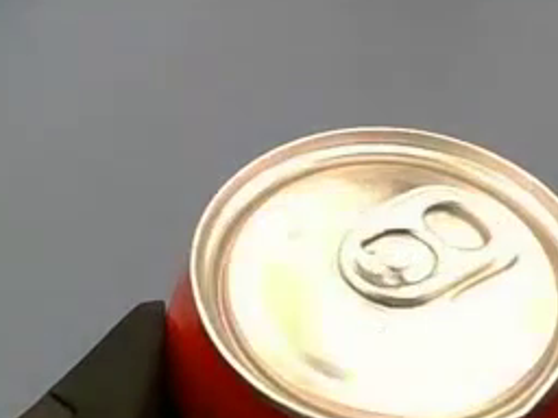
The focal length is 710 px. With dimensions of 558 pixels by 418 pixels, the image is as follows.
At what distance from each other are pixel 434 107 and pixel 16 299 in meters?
0.223

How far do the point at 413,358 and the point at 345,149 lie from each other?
0.115ft

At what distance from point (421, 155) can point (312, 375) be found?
0.128 feet

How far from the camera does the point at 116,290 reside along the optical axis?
320 mm

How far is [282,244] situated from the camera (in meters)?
0.092

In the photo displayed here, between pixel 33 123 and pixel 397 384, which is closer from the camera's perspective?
pixel 397 384

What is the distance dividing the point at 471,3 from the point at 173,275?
0.759 feet

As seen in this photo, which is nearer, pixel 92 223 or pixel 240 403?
pixel 240 403

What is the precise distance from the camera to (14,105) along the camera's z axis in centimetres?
37.3

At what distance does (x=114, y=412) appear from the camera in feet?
0.245

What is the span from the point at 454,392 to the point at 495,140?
0.300 metres

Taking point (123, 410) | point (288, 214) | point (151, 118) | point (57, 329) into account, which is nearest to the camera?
point (123, 410)

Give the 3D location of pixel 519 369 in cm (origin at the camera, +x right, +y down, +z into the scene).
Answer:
(2.8, 1.8, 7.9)

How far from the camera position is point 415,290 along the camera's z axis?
3.35 inches

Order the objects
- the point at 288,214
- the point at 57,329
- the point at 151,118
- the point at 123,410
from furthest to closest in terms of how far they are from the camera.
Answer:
the point at 151,118
the point at 57,329
the point at 288,214
the point at 123,410

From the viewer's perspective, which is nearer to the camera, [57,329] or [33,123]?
[57,329]

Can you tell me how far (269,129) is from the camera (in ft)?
1.189

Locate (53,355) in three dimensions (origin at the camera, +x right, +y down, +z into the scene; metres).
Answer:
(-0.096, 0.063, 0.306)

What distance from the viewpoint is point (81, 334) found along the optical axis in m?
0.310

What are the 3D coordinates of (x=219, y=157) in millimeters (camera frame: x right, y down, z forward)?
(-29, -25, 354)

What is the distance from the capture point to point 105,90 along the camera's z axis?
377mm

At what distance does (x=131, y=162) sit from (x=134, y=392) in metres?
0.284

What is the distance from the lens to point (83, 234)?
0.335 m
